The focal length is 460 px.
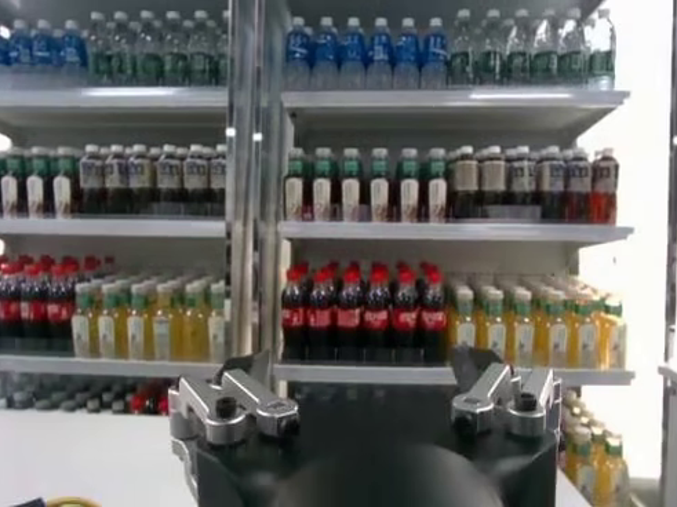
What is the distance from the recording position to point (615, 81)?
1.170 m

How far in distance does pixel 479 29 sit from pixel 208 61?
72.3 cm

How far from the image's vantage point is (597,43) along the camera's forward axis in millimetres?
1152

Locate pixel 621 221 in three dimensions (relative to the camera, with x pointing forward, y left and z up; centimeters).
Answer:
(140.2, -88.4, 10.1)

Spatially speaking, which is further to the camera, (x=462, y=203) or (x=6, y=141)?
(x=6, y=141)

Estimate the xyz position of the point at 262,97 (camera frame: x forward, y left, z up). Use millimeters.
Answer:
(1092, 179, 370)

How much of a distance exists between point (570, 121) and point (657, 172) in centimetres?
37.7

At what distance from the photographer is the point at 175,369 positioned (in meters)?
1.147

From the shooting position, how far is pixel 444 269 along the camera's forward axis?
143.9 centimetres

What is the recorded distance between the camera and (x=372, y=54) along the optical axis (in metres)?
1.202

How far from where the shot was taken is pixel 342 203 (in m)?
1.190

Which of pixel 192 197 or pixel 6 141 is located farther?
pixel 6 141

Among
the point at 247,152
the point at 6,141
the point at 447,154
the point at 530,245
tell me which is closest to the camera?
the point at 247,152

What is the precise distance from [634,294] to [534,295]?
1.682 ft

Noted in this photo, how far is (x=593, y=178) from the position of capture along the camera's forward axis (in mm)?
1130

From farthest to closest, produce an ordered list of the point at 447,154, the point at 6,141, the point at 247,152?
the point at 6,141 → the point at 447,154 → the point at 247,152

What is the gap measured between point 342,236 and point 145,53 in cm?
73.5

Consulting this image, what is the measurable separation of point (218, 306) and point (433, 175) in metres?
0.642

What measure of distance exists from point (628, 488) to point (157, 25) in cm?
168.3

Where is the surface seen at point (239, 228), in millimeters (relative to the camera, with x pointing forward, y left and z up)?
(1054, 227, 58)

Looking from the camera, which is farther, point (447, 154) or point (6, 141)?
point (6, 141)

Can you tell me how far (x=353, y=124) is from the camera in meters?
1.352

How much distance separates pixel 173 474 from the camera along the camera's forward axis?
19.01 inches
